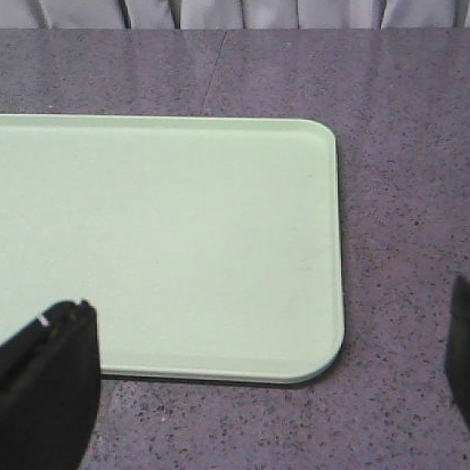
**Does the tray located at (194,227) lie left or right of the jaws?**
left

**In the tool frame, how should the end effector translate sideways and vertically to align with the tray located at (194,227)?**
52 millimetres left / 105 millimetres down

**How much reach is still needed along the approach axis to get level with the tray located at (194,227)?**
roughly 277 millimetres

